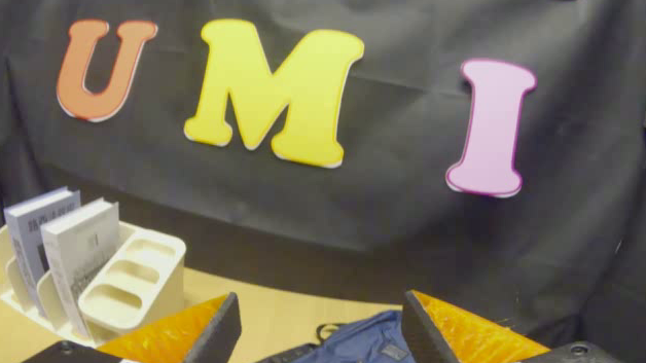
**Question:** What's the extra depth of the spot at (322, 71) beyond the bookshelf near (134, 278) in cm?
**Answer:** 18.4 cm

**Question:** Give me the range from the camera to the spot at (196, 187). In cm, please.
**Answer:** 71.3 cm

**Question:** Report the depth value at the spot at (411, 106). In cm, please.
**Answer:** 63.6 cm

